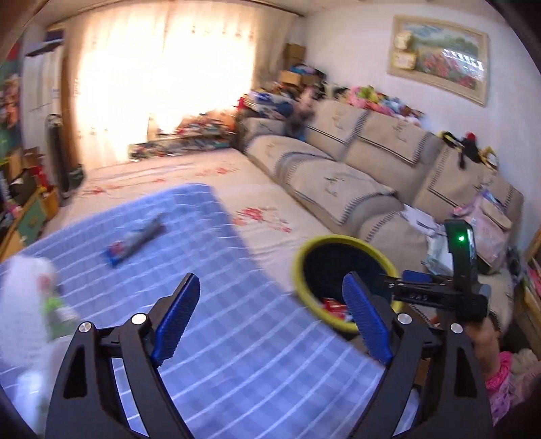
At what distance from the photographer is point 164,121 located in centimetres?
215.8

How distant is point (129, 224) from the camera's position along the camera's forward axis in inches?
11.93

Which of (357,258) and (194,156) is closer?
(357,258)

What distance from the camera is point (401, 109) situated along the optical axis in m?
1.34

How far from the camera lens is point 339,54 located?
5.719 feet

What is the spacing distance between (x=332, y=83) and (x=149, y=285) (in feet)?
8.27

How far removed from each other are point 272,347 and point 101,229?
329 millimetres

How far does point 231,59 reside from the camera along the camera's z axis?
80.10 inches

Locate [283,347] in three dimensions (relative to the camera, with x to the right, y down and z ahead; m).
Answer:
(0.017, 0.140, 0.202)

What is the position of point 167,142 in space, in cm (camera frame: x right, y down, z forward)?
(-118.9, -94.3, 211.1)

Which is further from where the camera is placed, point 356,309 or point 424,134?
point 424,134

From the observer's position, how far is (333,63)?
6.121 feet

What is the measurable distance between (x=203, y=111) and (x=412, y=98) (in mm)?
2410

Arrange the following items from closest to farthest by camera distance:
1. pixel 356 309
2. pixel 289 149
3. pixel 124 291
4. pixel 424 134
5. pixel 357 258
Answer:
pixel 356 309
pixel 124 291
pixel 357 258
pixel 424 134
pixel 289 149

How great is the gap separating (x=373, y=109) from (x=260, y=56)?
67.85 inches

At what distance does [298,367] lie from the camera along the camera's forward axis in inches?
7.23

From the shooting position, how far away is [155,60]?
5.258ft

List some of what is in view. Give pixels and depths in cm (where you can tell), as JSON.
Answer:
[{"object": "cups", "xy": [30, 293]}, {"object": "wrapper", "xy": [135, 238], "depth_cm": 27.1}, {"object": "table", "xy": [236, 354], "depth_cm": 18.8}]
